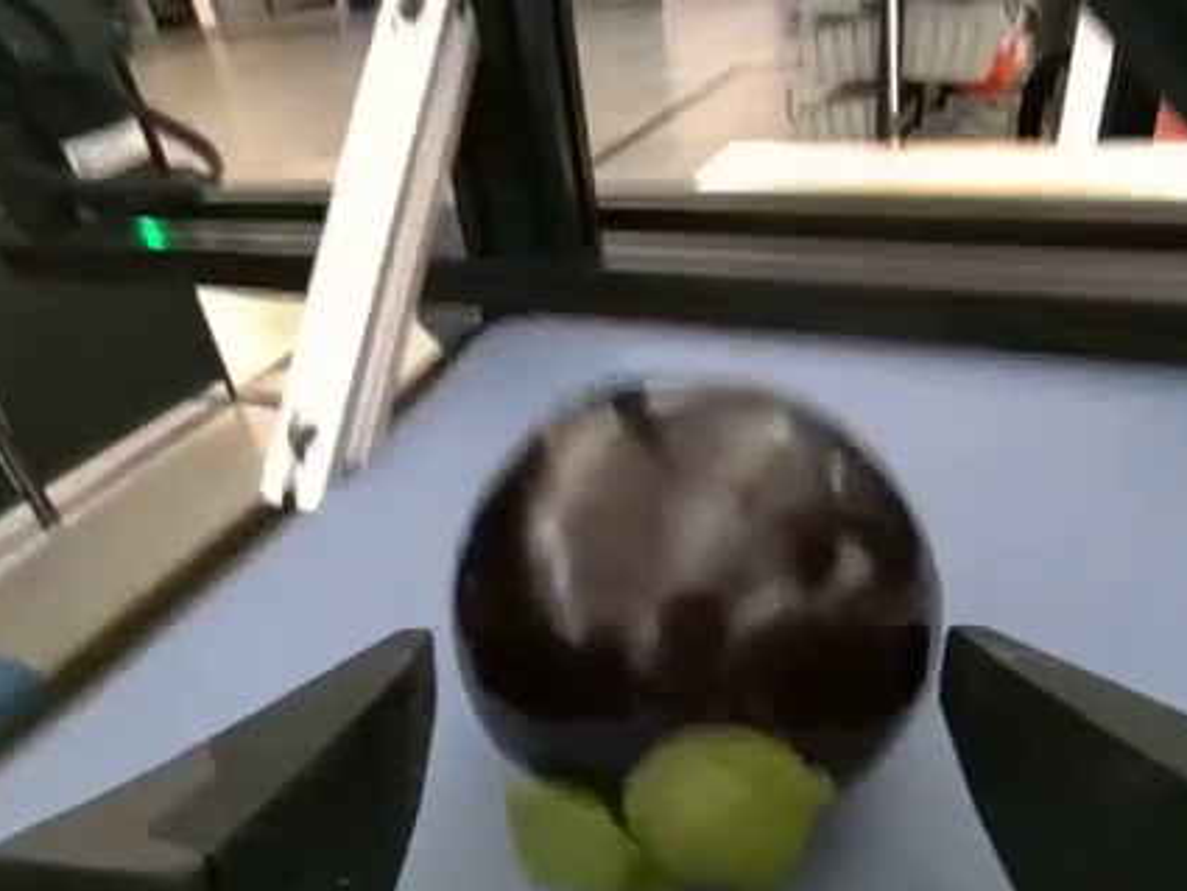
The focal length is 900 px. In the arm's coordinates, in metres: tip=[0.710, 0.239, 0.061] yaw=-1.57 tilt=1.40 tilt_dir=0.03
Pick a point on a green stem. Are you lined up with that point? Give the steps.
Green stem: pixel (727, 808)
Where the gripper would land if it went straight down: (686, 658)
Offset right in the picture ≈ 0.002 m
Offset up in the picture ≈ -0.022 m
Picture right, in the arm's axes = (cos(yaw), sin(yaw)) = (cos(-1.57), sin(-1.57)) = (0.001, -1.000)
Picture up, in the arm's axes = (-sin(yaw), cos(yaw)) = (1.000, 0.001)
Move = offset right * picture right + offset up * picture up = 0.002 * (0.001, -1.000) + (-0.022) * (1.000, 0.001) = (-0.022, -0.002) m
New position = tip + move = (0.710, 0.239) + (-0.022, -0.002) = (0.688, 0.237) m
Distance to move = sqrt((-0.022)^2 + (-0.002)^2) = 0.022 m
Lined up (within 0.02 m)? 0.022 >= 0.02, so no
